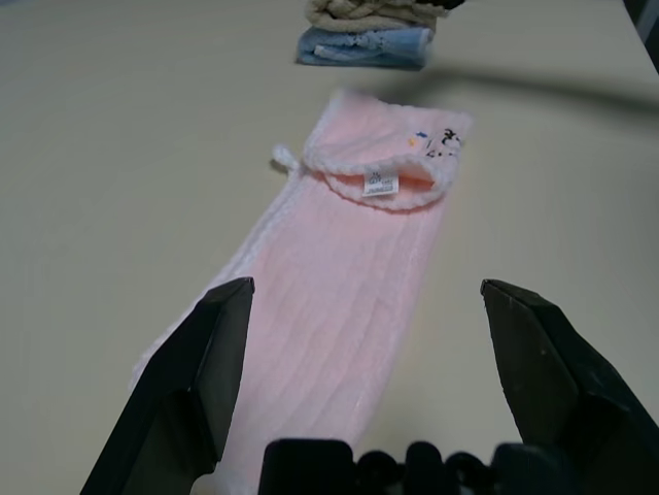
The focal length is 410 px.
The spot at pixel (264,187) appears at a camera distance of 34.5 centimeters.
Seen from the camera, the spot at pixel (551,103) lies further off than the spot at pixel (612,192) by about 10.9 centimeters.
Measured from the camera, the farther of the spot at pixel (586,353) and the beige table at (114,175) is the beige table at (114,175).
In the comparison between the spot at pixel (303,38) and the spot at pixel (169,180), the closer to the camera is the spot at pixel (169,180).
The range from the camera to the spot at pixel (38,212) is 33.4 centimeters.
